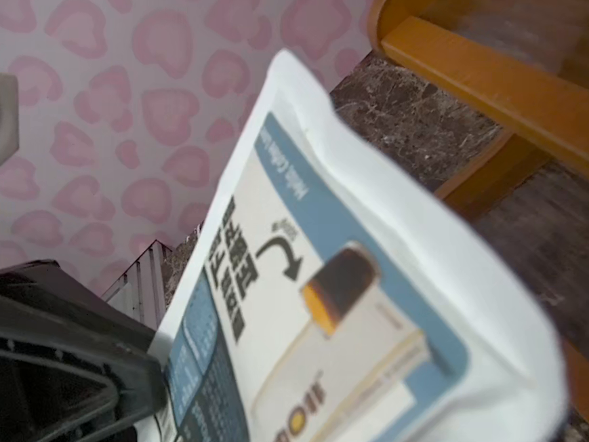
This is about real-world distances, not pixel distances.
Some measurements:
distance between the point at x=189, y=316 and the point at x=150, y=9: 49.1 cm
straight-line distance the point at x=448, y=156 to the point at x=38, y=138: 47.2 cm
the point at x=458, y=65 depth (from camera): 21.7 cm
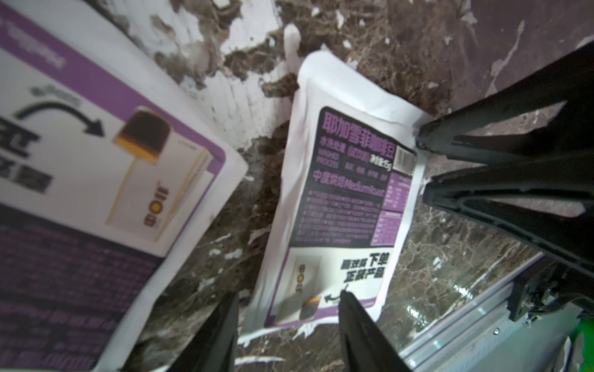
distance between the point at x=279, y=81 and the point at x=518, y=42: 16.0 cm
straight-line distance the point at x=527, y=330 to the point at x=381, y=97: 49.5 cm
the point at x=279, y=81 depth (from camera): 8.2 cm
